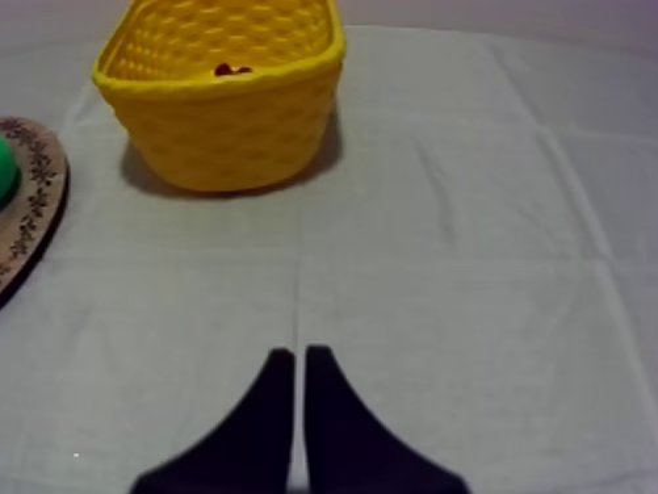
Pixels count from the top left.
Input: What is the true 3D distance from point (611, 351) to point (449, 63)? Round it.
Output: Taking depth into account, point (611, 351) and point (449, 63) are 14 inches apart.
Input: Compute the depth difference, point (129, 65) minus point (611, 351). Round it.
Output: Point (129, 65) sits deeper in the scene than point (611, 351), by 3 inches.
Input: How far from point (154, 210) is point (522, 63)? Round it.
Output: Point (522, 63) and point (154, 210) are 17 inches apart.
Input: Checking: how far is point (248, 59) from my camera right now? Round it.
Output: The estimated depth of point (248, 59) from the camera is 19 inches.
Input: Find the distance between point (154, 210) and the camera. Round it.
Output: Relative to the camera, point (154, 210) sits at a depth of 15 inches.
